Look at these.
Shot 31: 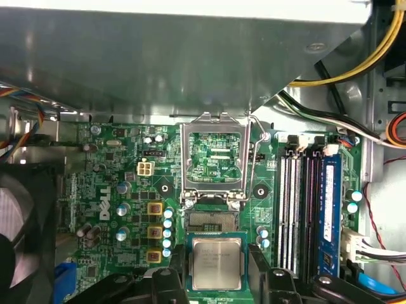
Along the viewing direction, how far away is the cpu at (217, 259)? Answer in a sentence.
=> The cpu at (217, 259) sits about 15.1 centimetres away.
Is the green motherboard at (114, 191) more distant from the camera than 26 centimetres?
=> no
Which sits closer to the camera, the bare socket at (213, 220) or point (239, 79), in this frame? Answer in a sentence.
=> Point (239, 79) is nearer.
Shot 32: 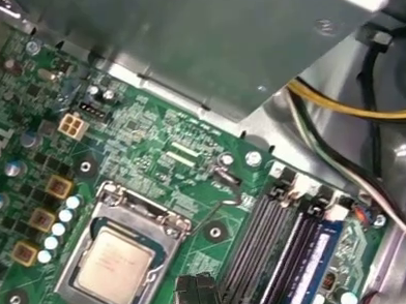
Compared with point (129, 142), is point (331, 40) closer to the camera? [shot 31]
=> yes
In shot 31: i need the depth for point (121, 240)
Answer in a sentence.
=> Its depth is about 18.7 centimetres.
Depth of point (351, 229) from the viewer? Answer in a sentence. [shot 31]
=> It's about 19.8 centimetres away.
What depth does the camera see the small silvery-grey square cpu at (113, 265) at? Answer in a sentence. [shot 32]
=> I'd estimate 20.3 centimetres.
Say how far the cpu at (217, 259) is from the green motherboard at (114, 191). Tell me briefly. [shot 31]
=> 9.6 centimetres or so.
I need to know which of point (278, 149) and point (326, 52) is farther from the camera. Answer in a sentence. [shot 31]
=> Point (278, 149), it's more distant.
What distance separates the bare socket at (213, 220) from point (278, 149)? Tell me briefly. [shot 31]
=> Straight line: 7.6 centimetres.
